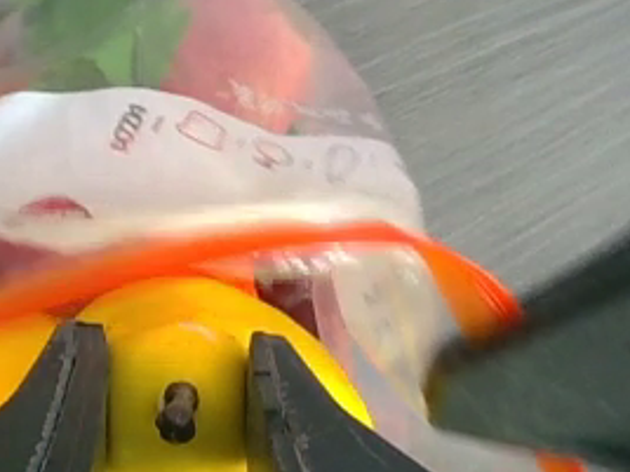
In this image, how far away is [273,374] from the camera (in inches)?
4.73

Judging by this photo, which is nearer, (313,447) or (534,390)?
(313,447)

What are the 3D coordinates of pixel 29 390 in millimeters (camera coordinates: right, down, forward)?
(-35, 19, 109)

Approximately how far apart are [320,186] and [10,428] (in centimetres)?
8.9

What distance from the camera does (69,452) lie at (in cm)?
9.2

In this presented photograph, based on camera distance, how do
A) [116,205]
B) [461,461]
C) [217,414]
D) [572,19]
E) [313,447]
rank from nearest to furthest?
[313,447]
[217,414]
[116,205]
[461,461]
[572,19]

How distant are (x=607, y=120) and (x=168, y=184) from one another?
18.11 inches

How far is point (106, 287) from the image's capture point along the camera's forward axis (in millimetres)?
147

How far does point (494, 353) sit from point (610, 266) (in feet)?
0.085

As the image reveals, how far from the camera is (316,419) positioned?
0.341ft

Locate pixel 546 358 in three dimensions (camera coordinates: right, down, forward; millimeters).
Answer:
(39, 21, 162)

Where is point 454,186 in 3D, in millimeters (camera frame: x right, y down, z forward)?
(70, -25, 487)

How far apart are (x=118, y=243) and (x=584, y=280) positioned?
8.2cm

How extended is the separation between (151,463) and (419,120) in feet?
1.168

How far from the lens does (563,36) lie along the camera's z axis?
0.542 m

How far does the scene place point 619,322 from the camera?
0.159m

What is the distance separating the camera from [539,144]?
1.749 ft

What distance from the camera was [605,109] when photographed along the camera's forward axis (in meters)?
0.572

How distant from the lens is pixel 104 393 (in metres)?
0.119

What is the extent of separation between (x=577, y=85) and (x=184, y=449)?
1.535 feet

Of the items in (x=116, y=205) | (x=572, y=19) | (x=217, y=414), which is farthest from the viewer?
(x=572, y=19)

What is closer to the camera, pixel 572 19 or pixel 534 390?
pixel 534 390

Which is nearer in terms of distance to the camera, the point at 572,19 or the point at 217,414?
the point at 217,414
